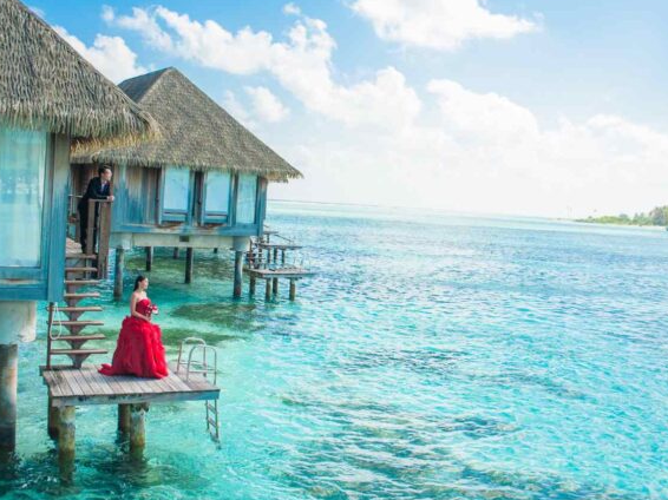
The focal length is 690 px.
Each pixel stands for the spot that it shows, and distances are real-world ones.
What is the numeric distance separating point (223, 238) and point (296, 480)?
13.3m

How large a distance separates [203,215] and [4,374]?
12.7 m

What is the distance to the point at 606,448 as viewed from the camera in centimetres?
1228

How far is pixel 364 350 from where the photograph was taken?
18484mm

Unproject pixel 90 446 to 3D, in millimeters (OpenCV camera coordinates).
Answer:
(-3542, 2853, 10026)

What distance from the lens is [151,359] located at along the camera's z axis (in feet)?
30.1

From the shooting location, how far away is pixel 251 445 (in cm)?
1094

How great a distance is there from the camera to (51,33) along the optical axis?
889cm

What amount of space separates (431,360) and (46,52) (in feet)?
40.9

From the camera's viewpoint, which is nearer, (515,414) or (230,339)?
(515,414)

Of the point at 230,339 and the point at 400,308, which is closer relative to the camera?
the point at 230,339

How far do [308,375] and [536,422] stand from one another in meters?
4.88

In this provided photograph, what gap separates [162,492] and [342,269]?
3232cm

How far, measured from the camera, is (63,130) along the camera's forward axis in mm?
8480

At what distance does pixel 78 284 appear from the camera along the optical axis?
978 cm

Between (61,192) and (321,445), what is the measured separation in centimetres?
568

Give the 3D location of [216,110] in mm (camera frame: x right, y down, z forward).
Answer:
(-3950, -4704, 22952)

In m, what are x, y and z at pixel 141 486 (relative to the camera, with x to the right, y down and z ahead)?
(-2.51, 3.08, 9.01)

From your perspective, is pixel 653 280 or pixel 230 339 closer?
pixel 230 339

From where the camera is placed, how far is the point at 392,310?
84.9 ft

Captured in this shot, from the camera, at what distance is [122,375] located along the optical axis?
30.2 ft

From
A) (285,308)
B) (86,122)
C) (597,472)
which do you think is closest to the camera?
(86,122)

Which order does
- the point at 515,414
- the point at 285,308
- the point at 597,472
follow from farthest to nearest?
the point at 285,308 → the point at 515,414 → the point at 597,472
